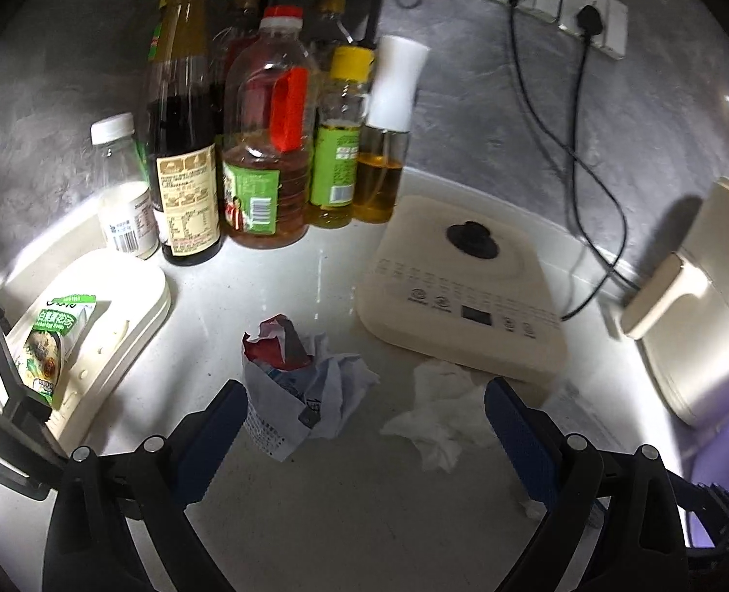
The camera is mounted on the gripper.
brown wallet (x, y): not found
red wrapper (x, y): (x=297, y=376)
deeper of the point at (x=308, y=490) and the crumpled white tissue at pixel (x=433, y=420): the crumpled white tissue at pixel (x=433, y=420)
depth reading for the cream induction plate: 23 cm
